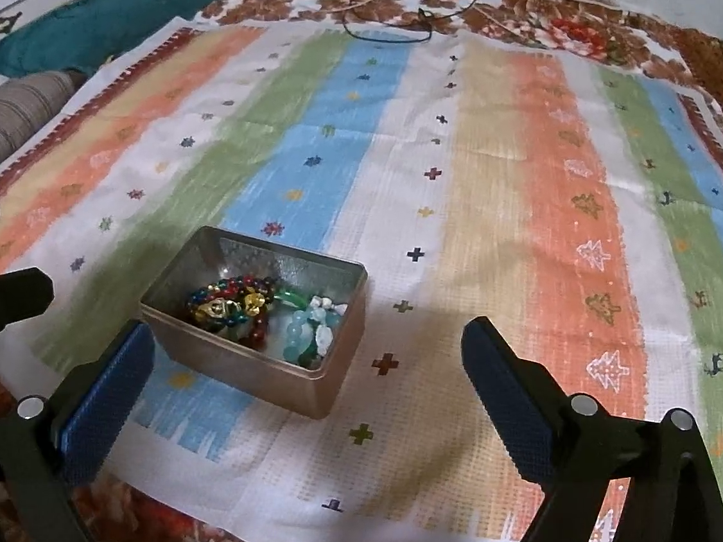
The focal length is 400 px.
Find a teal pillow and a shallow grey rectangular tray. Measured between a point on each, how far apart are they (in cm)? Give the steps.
Teal pillow: at (117, 15), depth ≈ 80.2 cm
Shallow grey rectangular tray: at (213, 255), depth ≈ 32.6 cm
Difference across the image ≈ 67.3 cm
Depth difference = 80.2 - 32.6 = 47.6 cm
Total distance = sqrt(difference across the image^2 + depth difference^2) = sqrt(67.3^2 + 47.6^2) = 82.4 cm
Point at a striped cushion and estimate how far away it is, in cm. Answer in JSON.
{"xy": [6, 116], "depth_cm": 58.3}
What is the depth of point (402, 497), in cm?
19.4
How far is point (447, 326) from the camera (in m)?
0.290
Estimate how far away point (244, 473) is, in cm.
21.2
